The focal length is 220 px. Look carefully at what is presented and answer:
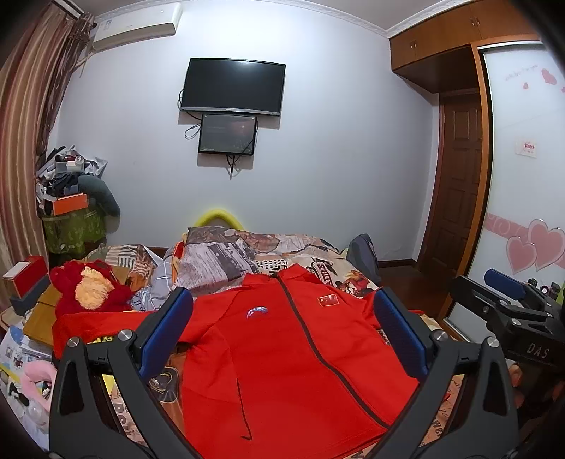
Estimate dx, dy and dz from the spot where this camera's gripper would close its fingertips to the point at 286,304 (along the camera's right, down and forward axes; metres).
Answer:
(0.009, 0.178, 0.443)

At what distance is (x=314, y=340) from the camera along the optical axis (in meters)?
0.448

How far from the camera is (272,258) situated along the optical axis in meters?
0.883

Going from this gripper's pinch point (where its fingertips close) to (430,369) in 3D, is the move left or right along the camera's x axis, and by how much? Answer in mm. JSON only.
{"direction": "right", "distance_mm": 51}

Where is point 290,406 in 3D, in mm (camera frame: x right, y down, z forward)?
(10, 284, 259)

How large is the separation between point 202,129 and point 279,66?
2.410 ft

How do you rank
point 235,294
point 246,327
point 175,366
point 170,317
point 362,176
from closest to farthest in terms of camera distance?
1. point 170,317
2. point 175,366
3. point 246,327
4. point 235,294
5. point 362,176

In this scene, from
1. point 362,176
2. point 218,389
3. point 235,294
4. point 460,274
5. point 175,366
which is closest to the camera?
point 218,389

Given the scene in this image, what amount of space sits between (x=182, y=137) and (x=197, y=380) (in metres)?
1.527

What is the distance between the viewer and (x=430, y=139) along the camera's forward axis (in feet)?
5.941

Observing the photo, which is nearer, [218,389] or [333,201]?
[218,389]

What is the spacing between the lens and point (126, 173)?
132.6cm

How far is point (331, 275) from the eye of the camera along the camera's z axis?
796mm

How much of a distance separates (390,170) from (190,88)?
182.2 centimetres

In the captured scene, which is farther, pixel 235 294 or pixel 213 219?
pixel 213 219

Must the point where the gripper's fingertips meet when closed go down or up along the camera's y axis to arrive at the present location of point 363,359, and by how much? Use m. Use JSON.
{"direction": "down", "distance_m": 0.239}

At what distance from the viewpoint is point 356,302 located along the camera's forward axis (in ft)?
2.056

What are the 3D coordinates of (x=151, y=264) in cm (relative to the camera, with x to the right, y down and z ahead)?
(-66.2, 18.8, 93.6)

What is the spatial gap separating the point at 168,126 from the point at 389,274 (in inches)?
93.68

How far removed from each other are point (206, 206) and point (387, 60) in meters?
2.167

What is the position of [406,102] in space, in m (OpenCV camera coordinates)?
(1.219, -1.231, 1.632)

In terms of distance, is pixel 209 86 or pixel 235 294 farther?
pixel 209 86

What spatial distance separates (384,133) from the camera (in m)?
1.686

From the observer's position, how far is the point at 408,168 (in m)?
1.845

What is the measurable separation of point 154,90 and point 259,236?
1.395 meters

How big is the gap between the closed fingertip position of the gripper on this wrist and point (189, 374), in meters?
0.369

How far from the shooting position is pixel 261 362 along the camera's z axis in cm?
37.1
